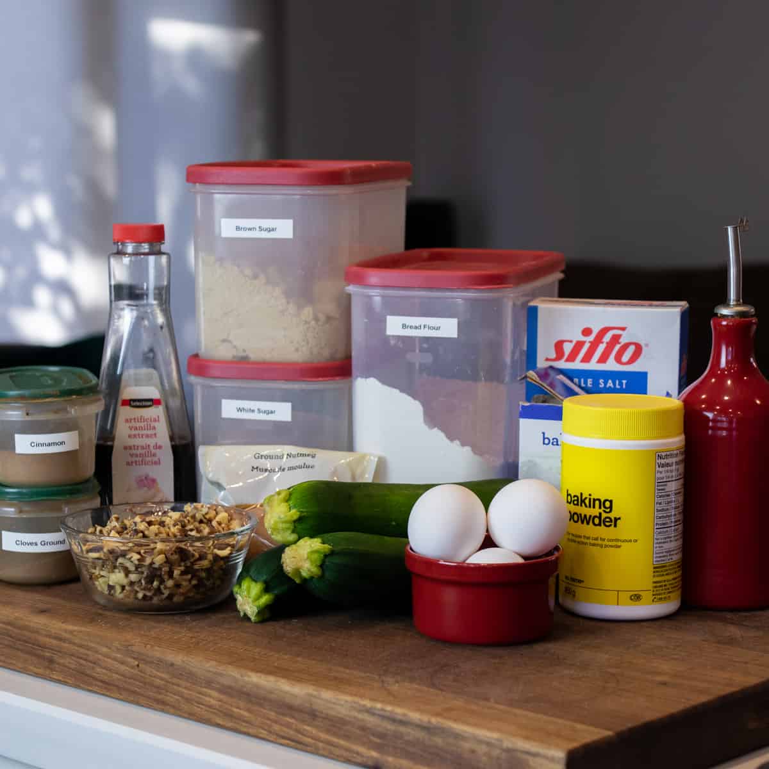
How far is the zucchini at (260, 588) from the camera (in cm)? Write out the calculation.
Endpoints: (284, 548), (235, 603)
True size ≈ 4.2 cm
Size in the image = √((284 − 235)² + (603 − 548)²) = 74 px
Focal length ≈ 2500 px
Depth = focal length × true size ÷ size in the image = 2500 × 4.2 ÷ 74 = 141.9 cm
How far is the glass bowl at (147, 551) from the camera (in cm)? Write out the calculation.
Endpoints: (64, 534), (255, 525)
True size ≈ 11.1 cm
Size in the image = √((255 − 64)² + (534 − 525)²) = 191 px
Depth = focal length × true size ÷ size in the image = 2500 × 11.1 ÷ 191 = 145.3 cm
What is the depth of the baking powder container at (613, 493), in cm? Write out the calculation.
Endpoints: (623, 393), (619, 620)
True size ≈ 13.0 cm
Size in the image = √((623 − 619)² + (620 − 393)²) = 227 px
Depth = focal length × true size ÷ size in the image = 2500 × 13.0 ÷ 227 = 143.2 cm
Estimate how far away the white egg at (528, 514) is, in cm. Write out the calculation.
Endpoints: (487, 518), (568, 518)
True size ≈ 4.6 cm
Size in the image = 568 − 487 = 81 px
Depth = focal length × true size ÷ size in the image = 2500 × 4.6 ÷ 81 = 142.0 cm
